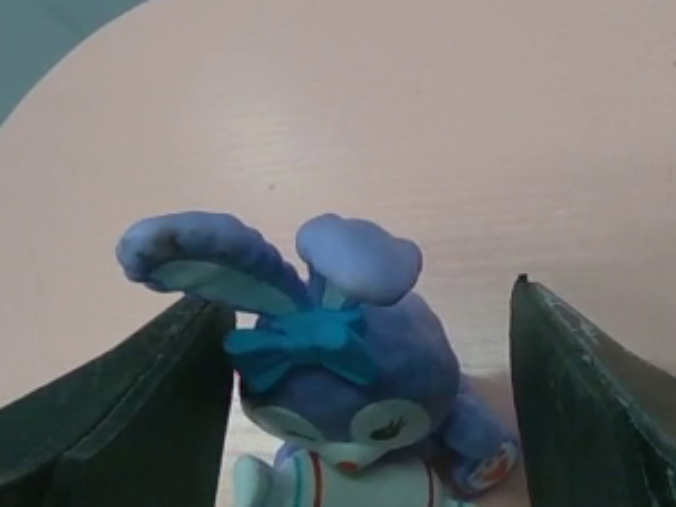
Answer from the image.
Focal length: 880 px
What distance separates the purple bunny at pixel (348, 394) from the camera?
about 5.2 in

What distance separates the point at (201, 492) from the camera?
about 4.9 in

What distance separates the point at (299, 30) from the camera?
about 9.6 in

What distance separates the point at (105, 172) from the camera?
about 10.4 in

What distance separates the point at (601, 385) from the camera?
about 3.7 in

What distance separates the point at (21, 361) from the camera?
about 9.9 in

